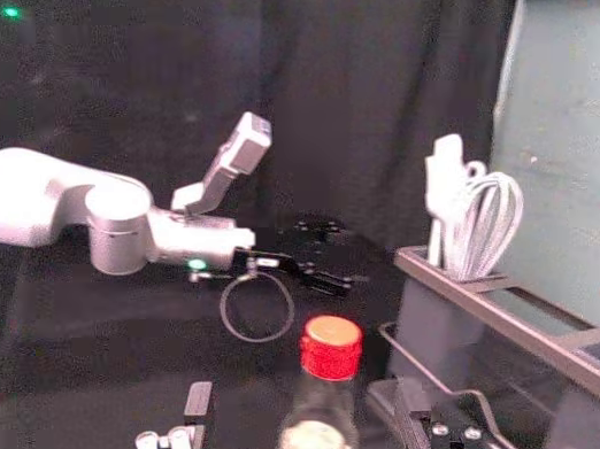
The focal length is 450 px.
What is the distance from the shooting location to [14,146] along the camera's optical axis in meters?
0.744

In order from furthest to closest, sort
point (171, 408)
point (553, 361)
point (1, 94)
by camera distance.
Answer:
1. point (1, 94)
2. point (171, 408)
3. point (553, 361)

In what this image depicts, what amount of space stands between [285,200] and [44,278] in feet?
1.617

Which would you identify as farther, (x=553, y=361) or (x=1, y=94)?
(x=1, y=94)

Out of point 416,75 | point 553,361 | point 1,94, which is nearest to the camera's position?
point 553,361

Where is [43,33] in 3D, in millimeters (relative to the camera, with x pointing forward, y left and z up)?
(697, 410, 305)

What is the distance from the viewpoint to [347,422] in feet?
0.802

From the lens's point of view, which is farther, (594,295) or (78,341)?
(594,295)

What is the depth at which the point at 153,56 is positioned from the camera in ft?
2.488

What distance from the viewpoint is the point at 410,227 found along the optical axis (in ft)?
3.428

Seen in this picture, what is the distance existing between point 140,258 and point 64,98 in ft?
1.450

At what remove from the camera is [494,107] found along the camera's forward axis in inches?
37.02

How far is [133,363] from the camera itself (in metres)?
0.456

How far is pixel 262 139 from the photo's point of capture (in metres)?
0.391

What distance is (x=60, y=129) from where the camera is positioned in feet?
2.478

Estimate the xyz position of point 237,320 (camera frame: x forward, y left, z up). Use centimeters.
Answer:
(55.3, 7.7, -11.9)

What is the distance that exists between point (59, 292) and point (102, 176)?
20.2cm

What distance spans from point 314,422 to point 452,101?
2.750ft

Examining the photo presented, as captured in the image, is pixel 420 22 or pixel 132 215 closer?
pixel 132 215

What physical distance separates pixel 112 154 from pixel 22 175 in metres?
0.389

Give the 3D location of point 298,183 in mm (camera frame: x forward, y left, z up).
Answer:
(947, 5, 86)

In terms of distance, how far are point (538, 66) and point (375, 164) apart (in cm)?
35.2

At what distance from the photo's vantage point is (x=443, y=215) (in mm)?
367
